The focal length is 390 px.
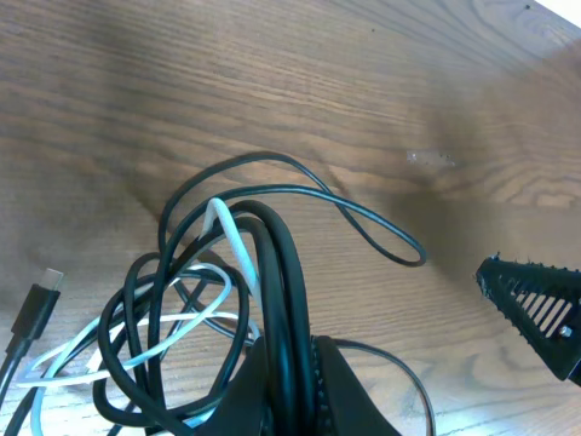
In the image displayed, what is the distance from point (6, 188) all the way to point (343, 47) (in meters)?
0.318

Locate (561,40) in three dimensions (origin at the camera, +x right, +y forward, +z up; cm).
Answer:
(47.7, 68.2, 31.3)

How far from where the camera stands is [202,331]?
11.35 inches

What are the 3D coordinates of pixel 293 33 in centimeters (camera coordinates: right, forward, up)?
(0.3, 36.7, 17.3)

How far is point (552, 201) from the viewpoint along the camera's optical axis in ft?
1.932

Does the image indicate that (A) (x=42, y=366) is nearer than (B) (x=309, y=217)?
Yes

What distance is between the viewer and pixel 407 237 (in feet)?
1.340

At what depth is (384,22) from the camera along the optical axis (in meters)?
0.437

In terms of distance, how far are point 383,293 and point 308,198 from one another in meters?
0.123

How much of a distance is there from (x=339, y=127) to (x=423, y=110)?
13.3cm

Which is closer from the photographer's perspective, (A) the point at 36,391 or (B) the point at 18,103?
(A) the point at 36,391

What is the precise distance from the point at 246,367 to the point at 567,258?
0.674m

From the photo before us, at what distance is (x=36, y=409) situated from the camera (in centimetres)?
22.1

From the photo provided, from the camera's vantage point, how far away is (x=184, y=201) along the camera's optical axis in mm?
294

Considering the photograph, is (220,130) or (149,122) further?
(220,130)

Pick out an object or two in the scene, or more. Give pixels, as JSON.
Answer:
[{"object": "white cable", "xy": [225, 227]}, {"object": "small plug", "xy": [38, 302]}]

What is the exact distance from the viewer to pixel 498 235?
50.2cm

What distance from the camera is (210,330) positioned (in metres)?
0.292
